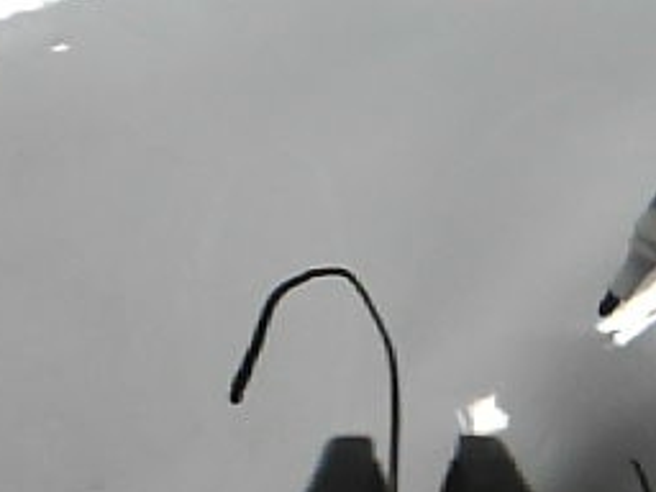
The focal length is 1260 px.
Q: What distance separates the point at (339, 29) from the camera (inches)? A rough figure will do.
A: Roughly 18 in.
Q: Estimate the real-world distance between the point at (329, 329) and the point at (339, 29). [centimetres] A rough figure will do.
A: Roughly 12 cm.
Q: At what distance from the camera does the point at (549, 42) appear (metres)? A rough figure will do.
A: Roughly 0.51 m.
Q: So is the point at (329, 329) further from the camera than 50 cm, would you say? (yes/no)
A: No.
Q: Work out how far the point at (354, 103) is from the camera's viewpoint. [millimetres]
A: Roughly 453 mm.
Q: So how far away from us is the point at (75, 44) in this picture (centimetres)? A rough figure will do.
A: Roughly 41 cm.
